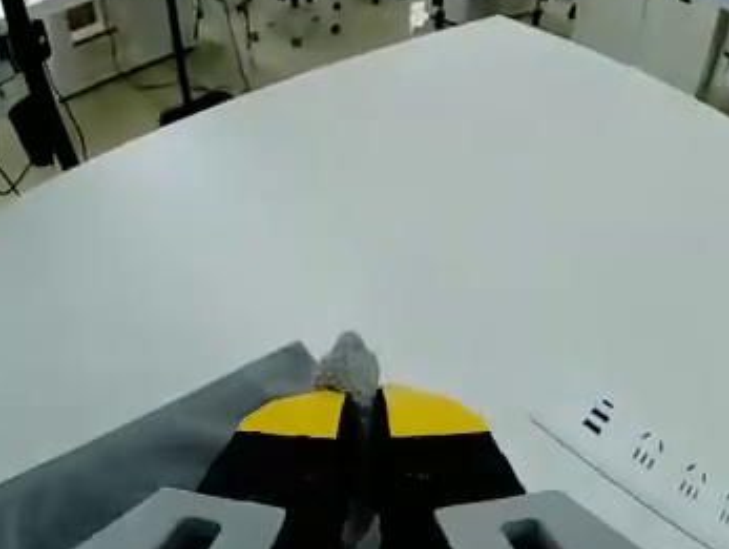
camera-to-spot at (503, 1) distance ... 2.18 metres
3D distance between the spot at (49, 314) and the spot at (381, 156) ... 0.33 metres
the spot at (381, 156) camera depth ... 0.41 metres
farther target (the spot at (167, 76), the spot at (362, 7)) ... the spot at (362, 7)
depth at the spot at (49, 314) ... 0.28 metres
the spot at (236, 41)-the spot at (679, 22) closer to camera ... the spot at (679, 22)
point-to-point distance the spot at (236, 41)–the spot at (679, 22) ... 2.63 metres
